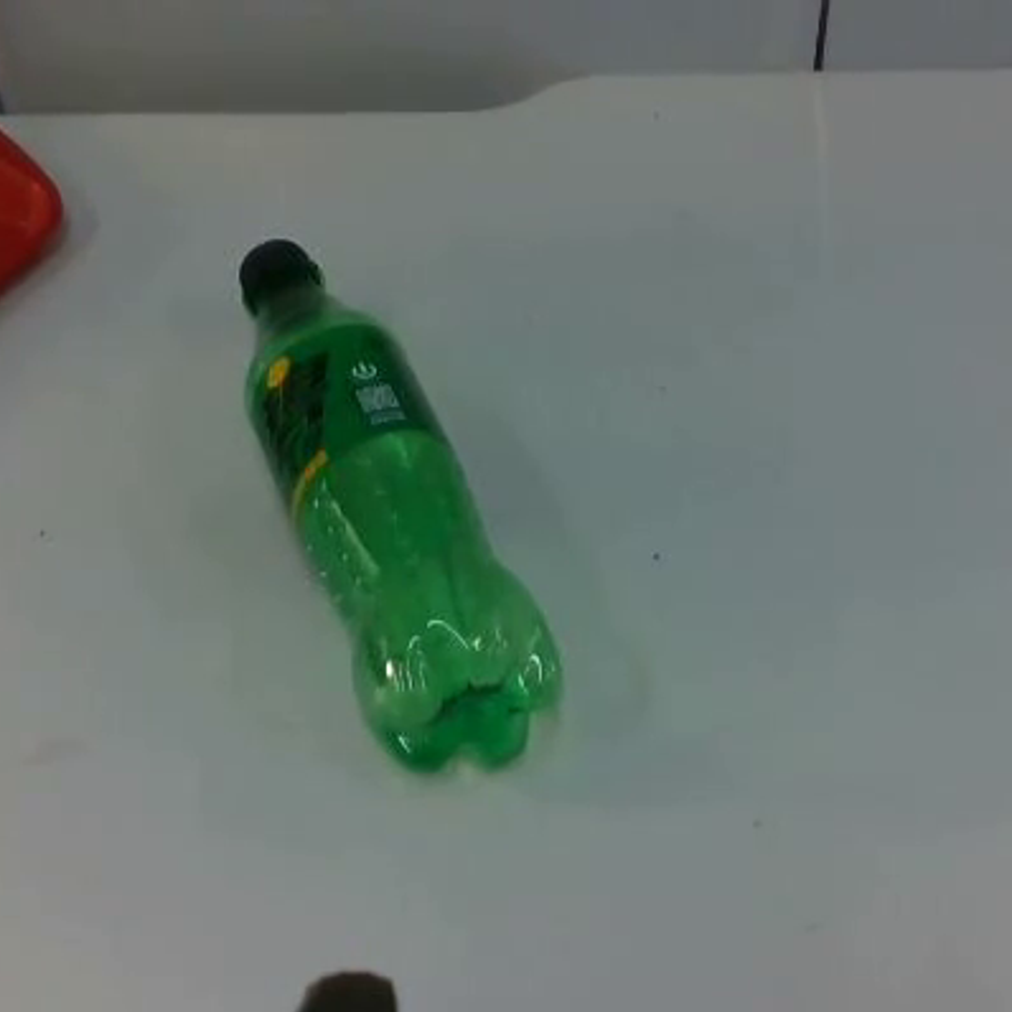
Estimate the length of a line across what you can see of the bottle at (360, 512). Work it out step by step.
Actual size ≈ 5.6 cm
Endpoints: (300, 537), (461, 472)
Size in the image = √((461 - 300)² + (537 - 472)²) = 174 px
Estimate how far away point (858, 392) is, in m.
0.571
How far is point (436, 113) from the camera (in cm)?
71.5
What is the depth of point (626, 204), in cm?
65.8
